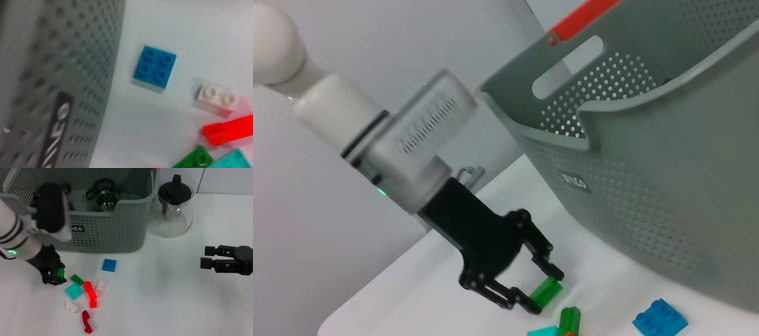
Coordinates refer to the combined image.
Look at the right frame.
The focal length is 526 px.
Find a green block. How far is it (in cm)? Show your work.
Pixel: (545, 290)
Edge pixels: (535, 303), (556, 280)
Apparent size = √((556 - 535)² + (303 - 280)²) = 31 px
Actual size ≈ 3.0 cm
Distance from the camera = focal length × actual size / apparent size = 526 × 3.0 / 31 = 50.9 cm
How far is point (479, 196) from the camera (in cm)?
84.4
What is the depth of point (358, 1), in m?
0.791
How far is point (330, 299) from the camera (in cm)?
83.3
